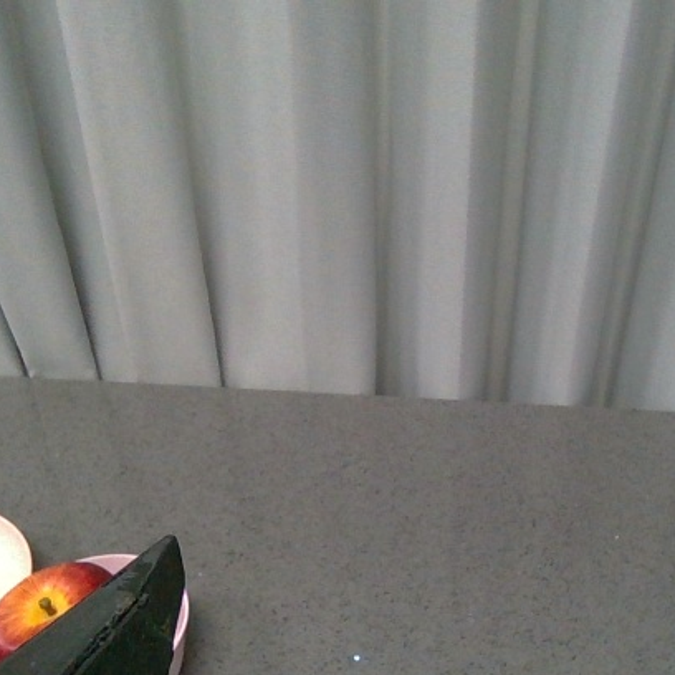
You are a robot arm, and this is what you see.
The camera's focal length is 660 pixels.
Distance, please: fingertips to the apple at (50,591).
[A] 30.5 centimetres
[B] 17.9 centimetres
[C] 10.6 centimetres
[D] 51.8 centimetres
[A]
